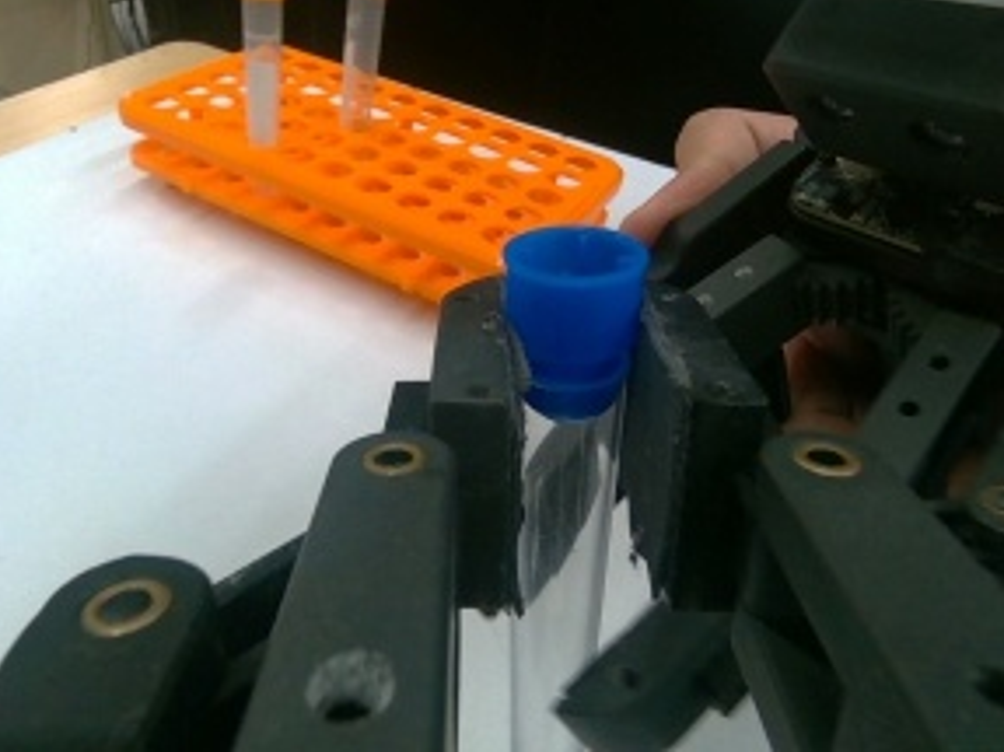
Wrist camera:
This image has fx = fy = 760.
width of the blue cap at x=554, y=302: 0.6 in
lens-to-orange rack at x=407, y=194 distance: 13.7 in
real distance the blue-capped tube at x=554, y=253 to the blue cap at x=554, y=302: 0.6 in
